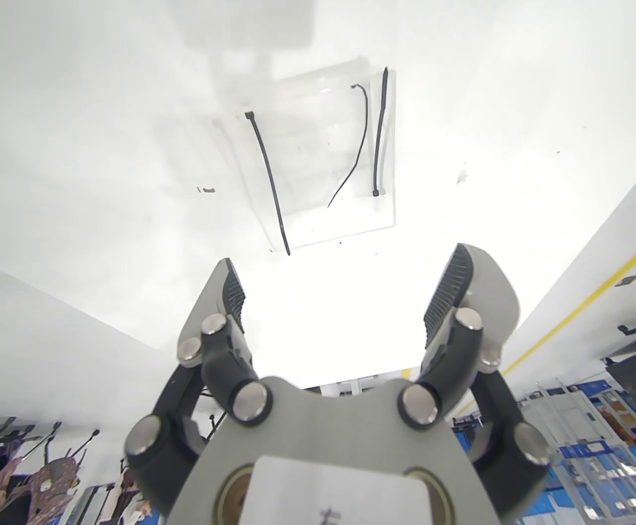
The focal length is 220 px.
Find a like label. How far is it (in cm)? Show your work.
Location: (328, 490)
Edge pixels: (247, 490), (428, 490)
Apparent size = 428 - 247 = 181 px
Physical size ≈ 3.6 cm
Depth = focal length · physical size / apparent size = 220 · 3.6 / 181 = 4.4 cm
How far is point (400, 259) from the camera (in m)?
0.249
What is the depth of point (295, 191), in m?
0.178
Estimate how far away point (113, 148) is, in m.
0.142
